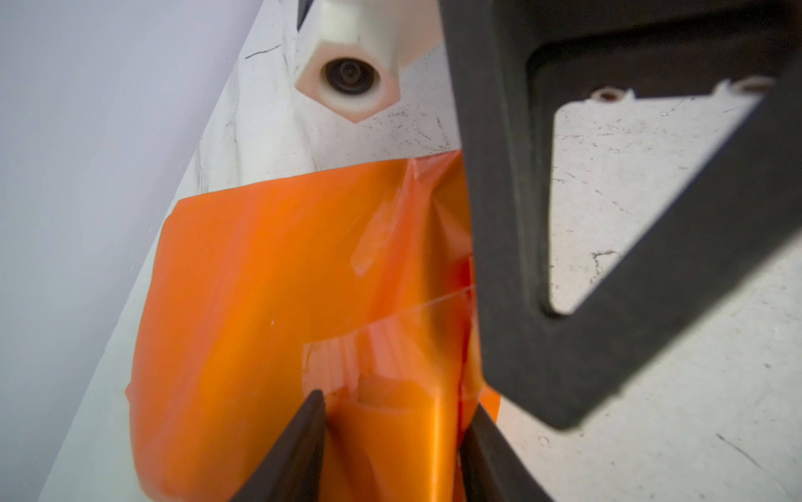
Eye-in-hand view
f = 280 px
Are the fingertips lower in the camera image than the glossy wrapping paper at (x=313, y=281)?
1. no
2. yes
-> 2
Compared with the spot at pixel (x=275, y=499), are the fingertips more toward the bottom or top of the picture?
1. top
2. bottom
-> 1
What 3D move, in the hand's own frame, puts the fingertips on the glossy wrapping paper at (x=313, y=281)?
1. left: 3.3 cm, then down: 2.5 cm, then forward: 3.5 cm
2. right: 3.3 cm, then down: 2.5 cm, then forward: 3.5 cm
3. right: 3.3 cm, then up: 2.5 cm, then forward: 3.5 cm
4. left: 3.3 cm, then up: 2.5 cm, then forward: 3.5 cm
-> 4
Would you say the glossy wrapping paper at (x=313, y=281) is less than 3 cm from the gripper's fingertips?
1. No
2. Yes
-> 1
